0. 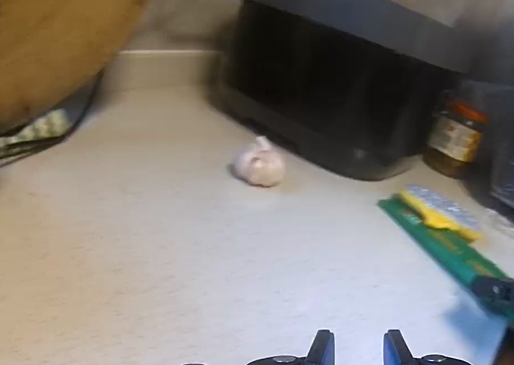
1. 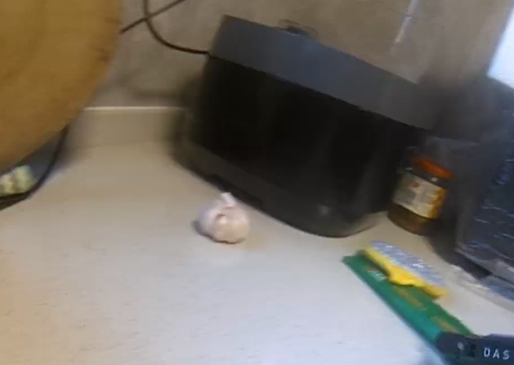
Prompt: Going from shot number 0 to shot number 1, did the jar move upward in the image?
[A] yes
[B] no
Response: [B]

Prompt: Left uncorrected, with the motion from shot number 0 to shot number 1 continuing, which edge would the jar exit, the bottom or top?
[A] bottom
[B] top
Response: [A]

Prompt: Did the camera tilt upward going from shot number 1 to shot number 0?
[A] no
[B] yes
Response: [A]

